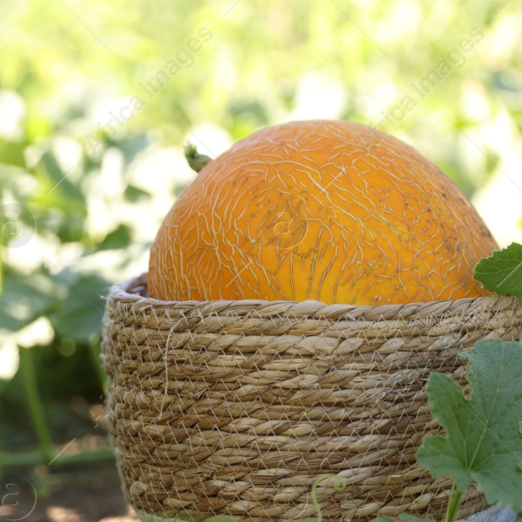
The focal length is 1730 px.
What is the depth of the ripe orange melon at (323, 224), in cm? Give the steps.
Endpoints: (156, 239), (498, 247)
True span ≈ 18.7 cm
Apparent span = sqrt((498 - 156)^2 + (247 - 239)^2) = 342 px
Distance = focal length * true span / apparent span = 1730 * 18.7 / 342 = 94.6 cm
